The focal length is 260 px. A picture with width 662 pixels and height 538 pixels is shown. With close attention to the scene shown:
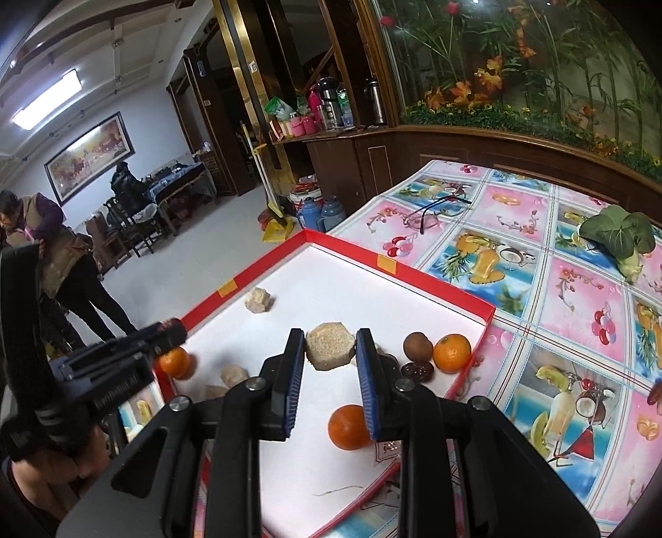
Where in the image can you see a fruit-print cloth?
(558, 269)

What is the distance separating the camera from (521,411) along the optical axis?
13.1 cm

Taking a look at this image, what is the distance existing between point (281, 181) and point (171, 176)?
200.2 cm

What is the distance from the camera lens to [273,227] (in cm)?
210.4

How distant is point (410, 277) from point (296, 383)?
0.19 meters

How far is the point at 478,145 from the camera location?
0.90m

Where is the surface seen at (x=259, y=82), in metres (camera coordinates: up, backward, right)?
(1.473, -1.509, -0.531)

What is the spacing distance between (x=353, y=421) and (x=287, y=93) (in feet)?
7.20

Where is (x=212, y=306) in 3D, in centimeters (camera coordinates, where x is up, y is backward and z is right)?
(-4.1, -28.2, -13.8)

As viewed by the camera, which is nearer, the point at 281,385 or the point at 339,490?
the point at 281,385

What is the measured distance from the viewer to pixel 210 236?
260.4 centimetres

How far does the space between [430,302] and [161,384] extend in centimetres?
28.0

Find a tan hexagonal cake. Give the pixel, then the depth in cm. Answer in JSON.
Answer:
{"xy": [329, 345], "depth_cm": 11.9}

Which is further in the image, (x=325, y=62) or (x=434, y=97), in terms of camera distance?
(x=325, y=62)

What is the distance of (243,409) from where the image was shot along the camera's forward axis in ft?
0.21

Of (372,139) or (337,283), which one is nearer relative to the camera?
(337,283)

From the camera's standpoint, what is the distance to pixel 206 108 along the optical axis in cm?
264.3

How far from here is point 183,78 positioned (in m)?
2.95

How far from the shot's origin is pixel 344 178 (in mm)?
1487
